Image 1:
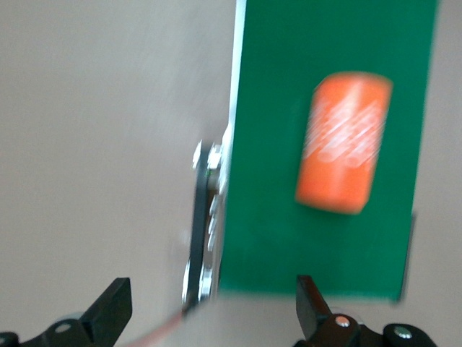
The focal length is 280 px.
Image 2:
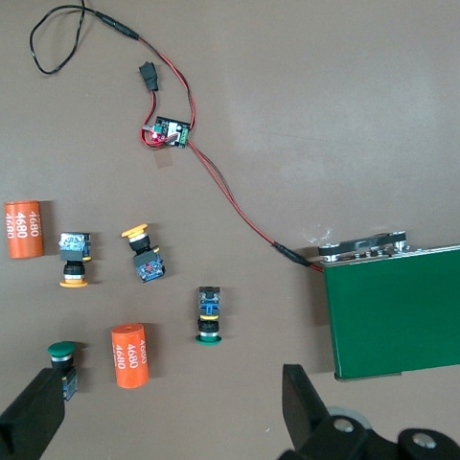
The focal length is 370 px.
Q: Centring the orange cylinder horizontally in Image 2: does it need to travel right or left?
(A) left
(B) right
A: (B)
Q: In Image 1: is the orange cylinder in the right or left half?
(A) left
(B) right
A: (B)
